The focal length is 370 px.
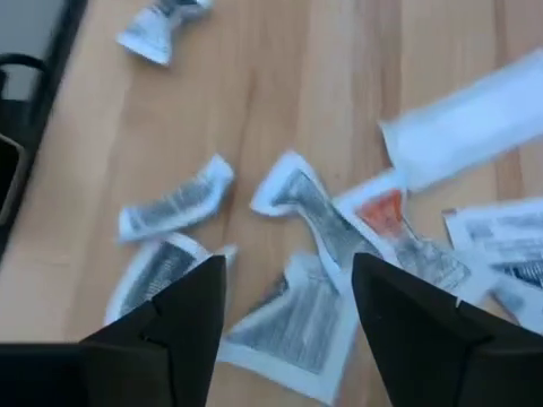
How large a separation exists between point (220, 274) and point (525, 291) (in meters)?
0.116

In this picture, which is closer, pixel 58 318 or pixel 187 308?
pixel 187 308

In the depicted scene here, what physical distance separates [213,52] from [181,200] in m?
0.087

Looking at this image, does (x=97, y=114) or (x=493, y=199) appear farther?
(x=97, y=114)

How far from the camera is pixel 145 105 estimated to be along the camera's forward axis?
0.626 feet

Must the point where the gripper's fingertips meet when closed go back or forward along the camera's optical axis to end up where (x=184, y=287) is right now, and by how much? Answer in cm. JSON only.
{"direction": "back", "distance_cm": 3.0}

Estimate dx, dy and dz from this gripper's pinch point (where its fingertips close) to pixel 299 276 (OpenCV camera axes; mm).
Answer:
(6, 11, 39)

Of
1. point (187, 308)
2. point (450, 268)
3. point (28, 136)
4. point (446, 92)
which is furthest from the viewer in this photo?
point (28, 136)

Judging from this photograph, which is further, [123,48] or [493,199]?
[123,48]

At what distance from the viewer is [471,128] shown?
0.527 feet

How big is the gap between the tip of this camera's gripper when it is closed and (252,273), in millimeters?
48

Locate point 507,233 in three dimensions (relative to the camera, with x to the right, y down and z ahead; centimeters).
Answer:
(9.1, 1.2, 14.5)

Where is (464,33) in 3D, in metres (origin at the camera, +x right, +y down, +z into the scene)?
(0.091, -0.080, 0.177)

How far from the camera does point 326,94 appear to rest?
17.7 cm

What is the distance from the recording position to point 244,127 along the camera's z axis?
17.8 centimetres

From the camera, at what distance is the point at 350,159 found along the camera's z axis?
0.540 feet

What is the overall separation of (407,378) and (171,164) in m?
0.138

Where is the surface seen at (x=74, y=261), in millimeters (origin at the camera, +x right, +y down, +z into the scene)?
(-93, 28, 168)

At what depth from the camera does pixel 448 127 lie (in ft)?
0.532

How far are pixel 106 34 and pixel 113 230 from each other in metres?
0.123

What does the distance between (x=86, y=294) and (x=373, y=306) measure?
13.1 centimetres

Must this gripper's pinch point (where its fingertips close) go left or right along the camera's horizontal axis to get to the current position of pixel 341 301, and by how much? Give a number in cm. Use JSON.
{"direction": "right", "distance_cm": 2.2}

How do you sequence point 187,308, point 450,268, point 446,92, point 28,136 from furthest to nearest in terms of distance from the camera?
1. point 28,136
2. point 446,92
3. point 450,268
4. point 187,308

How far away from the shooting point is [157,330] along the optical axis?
0.199ft

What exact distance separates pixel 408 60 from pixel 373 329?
136 mm

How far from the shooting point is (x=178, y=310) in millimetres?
69

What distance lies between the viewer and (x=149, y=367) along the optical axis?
1.97 inches
